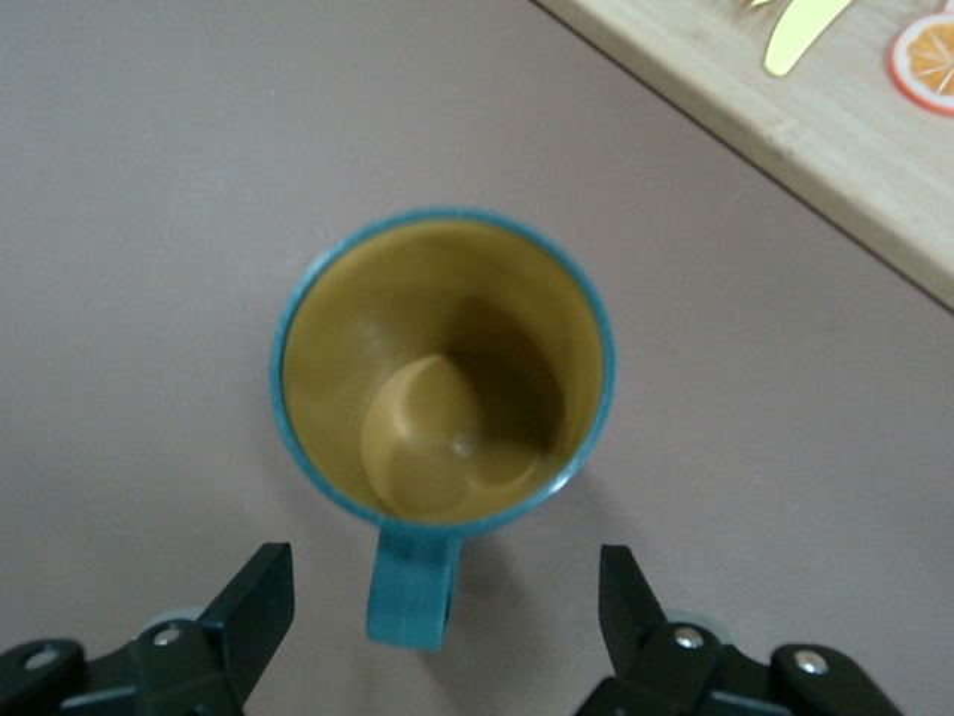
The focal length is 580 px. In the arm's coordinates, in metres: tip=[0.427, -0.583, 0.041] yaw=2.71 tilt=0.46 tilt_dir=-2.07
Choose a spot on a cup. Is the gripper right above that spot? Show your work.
Cup: pixel (444, 366)
Going straight down, the gripper lands at: (445, 583)
Offset right in the image ≈ -0.002 m
Offset up in the image ≈ 0.078 m
Image right, in the arm's axes = (cos(yaw), sin(yaw)) = (cos(2.71), sin(2.71)) = (-0.908, 0.418)
Image up, in the arm's axes = (-sin(yaw), cos(yaw)) = (-0.418, -0.908)
Move = offset right × image right + offset up × image up = -0.002 × (-0.908, 0.418) + 0.078 × (-0.418, -0.908) = (-0.031, -0.072) m
Target = tip + move = (0.427, -0.583) + (-0.031, -0.072) = (0.396, -0.655) m
Length of the move = √((-0.031)² + (-0.072)²) = 0.078 m
Lined up (within 0.02 m)? 0.078 ≥ 0.02, so no
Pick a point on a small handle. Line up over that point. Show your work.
Small handle: pixel (415, 567)
Going straight down, the gripper lands at: (445, 583)
Offset right in the image ≈ -0.006 m
Offset up in the image ≈ 0.003 m
Image right, in the arm's axes = (cos(yaw), sin(yaw)) = (cos(2.71), sin(2.71)) = (-0.908, 0.418)
Image up, in the arm's axes = (-sin(yaw), cos(yaw)) = (-0.418, -0.908)
Move = offset right × image right + offset up × image up = -0.006 × (-0.908, 0.418) + 0.003 × (-0.418, -0.908) = (0.004, -0.005) m
Target = tip + move = (0.427, -0.583) + (0.004, -0.005) = (0.431, -0.588) m
Length of the move = √(0.004² + (-0.005)²) = 0.006 m
Lined up before moving (within 0.02 m)? 0.006 < 0.02, so yes
